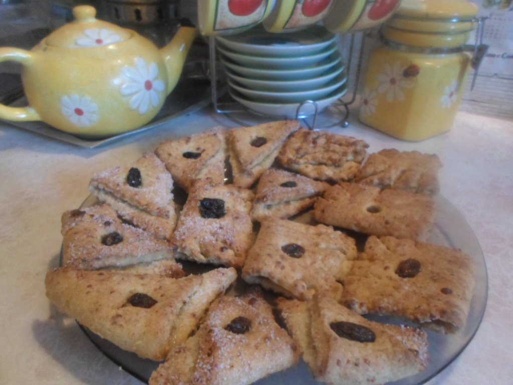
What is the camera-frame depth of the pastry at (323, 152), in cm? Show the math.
Edge pixels: (282, 146), (362, 163)
Physical span parallel to the image plane ~ 7.2 cm
Span in pixels = sqrt((362 - 282)**2 + (163 - 146)**2) = 82 px
Focal length ~ 370 px
Distance from the camera = focal length * physical span / span in pixels = 370 * 7.2 / 82 = 32.5 cm
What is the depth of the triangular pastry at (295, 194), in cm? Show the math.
Edge pixels: (255, 188), (329, 187)
Physical span parallel to the image plane ~ 5.4 cm
Span in pixels = sqrt((329 - 255)**2 + (188 - 187)**2) = 74 px
Distance from the camera = focal length * physical span / span in pixels = 370 * 5.4 / 74 = 27.0 cm
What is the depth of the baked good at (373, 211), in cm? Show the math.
Edge pixels: (314, 202), (433, 218)
Physical span parallel to the image plane ~ 8.2 cm
Span in pixels = sqrt((433 - 314)**2 + (218 - 202)**2) = 120 px
Distance from the camera = focal length * physical span / span in pixels = 370 * 8.2 / 120 = 25.3 cm
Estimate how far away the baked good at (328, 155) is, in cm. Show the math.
Edge pixels: (281, 147), (362, 165)
Physical span parallel to the image plane ~ 7.2 cm
Span in pixels = sqrt((362 - 281)**2 + (165 - 147)**2) = 83 px
Distance from the camera = focal length * physical span / span in pixels = 370 * 7.2 / 83 = 32.1 cm
